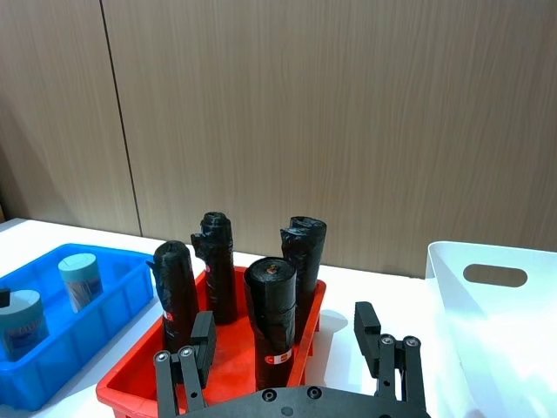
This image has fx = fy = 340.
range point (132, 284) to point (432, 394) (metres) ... 0.416
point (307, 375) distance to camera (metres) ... 0.414
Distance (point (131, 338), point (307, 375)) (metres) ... 0.246
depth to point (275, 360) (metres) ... 0.335
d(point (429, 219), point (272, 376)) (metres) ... 0.371
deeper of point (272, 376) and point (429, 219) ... point (429, 219)
